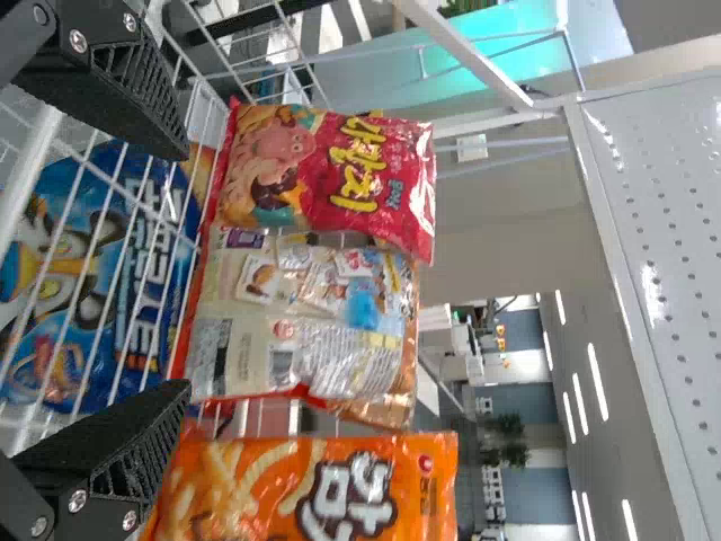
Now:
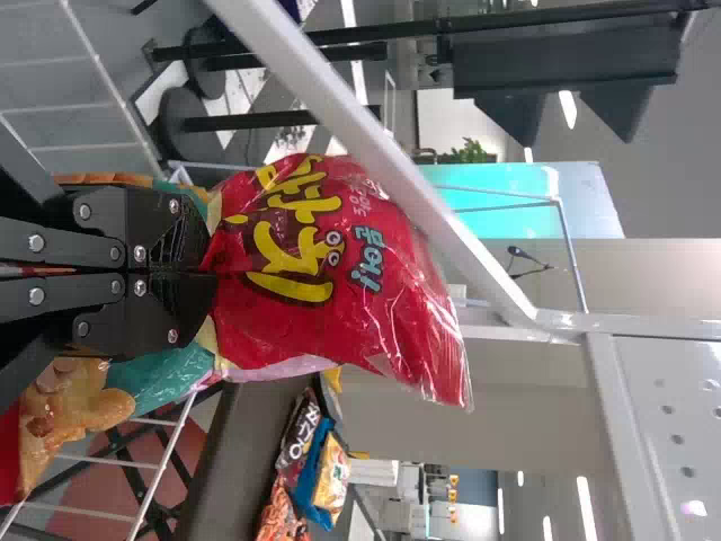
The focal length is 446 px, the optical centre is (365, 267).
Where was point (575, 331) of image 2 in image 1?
[557, 107]
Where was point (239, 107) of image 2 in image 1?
[230, 9]
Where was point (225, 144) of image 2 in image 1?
[228, 49]
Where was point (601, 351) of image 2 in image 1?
[572, 113]
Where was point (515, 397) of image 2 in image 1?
[543, 223]
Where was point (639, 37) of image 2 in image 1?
out of view
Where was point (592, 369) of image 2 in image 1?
[567, 124]
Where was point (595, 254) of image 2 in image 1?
[604, 77]
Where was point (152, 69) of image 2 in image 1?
out of view
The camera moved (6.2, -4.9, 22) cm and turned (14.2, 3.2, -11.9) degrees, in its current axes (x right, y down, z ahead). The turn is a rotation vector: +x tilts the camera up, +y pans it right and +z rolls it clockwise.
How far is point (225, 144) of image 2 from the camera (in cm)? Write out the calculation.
Same point in image 1: (228, 49)
Lens distortion: small
With the camera's turn undone = (228, 49) rotated by (-14.2, -3.2, 11.9) degrees = (248, 147)
Shift in x = 248 - 225 = 23 px
Pixels from centre = 248 - 365 = -117 px
Depth = (focal length * move right - pixels from centre * move ahead) / shift = (446 * 6.2 - (-117) * 22) / 23 = (2765.2 - (-2574)) / 23 = 5339.2 / 23 = 232.1 cm
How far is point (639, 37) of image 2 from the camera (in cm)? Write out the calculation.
Same point in image 1: out of view, so can't triangulate
Depth by eye ~ 140.1 cm
